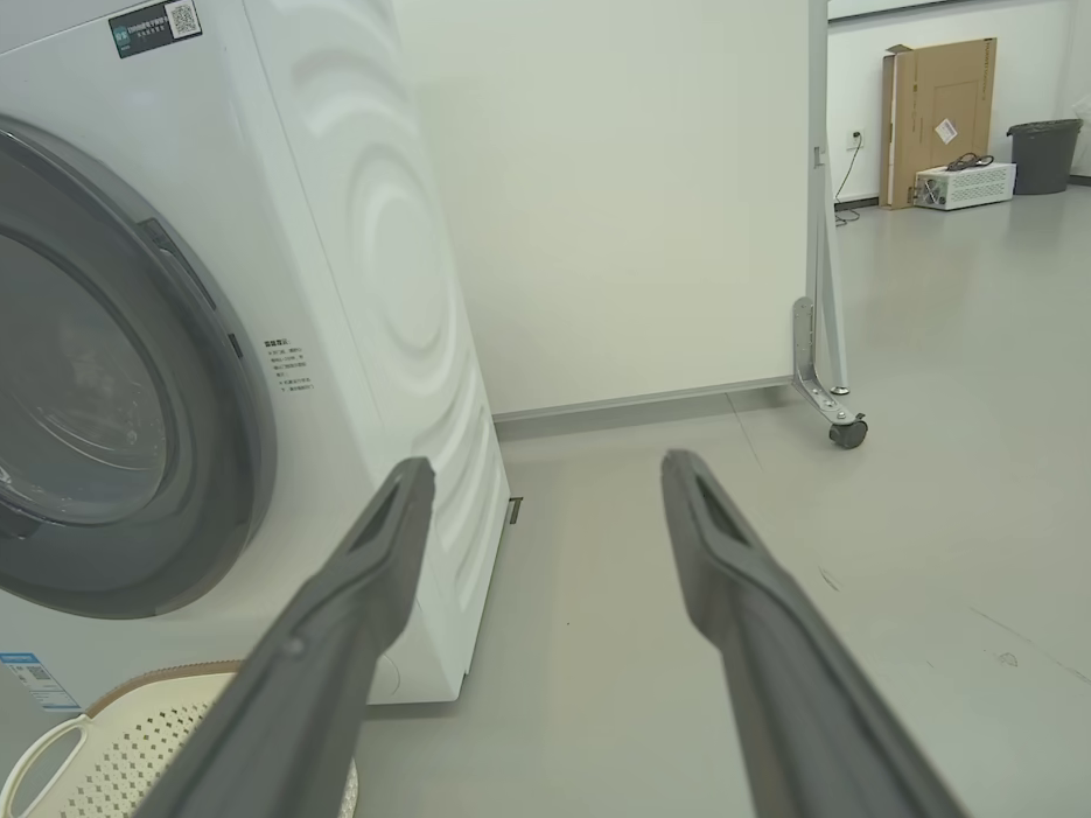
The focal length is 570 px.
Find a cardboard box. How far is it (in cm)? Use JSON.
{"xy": [944, 119], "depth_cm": 232.0}
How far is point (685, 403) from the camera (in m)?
1.218
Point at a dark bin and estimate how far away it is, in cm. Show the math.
Location: (1042, 153)
Opposite edges: (1011, 160), (1074, 155)
Size in pixels = sqrt((1074 - 1011)^2 + (160 - 155)^2) = 63 px
Physical size: about 27.1 cm
Depth = focal length * physical size / size in pixels = 570 * 27.1 / 63 = 245.2 cm
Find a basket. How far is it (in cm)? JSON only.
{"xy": [144, 736], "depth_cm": 57.9}
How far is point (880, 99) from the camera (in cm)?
246.9
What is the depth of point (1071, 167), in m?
2.439
